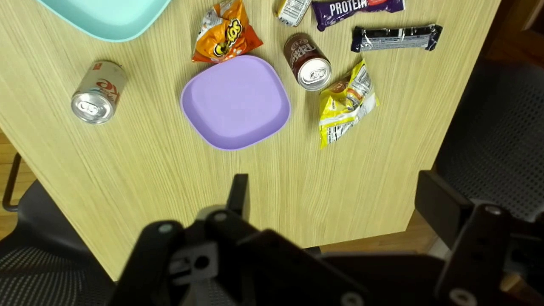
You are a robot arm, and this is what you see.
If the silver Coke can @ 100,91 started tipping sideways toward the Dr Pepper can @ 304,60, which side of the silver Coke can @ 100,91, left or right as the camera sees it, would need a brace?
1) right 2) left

1

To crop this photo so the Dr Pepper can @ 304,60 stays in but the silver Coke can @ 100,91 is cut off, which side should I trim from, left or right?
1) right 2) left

2

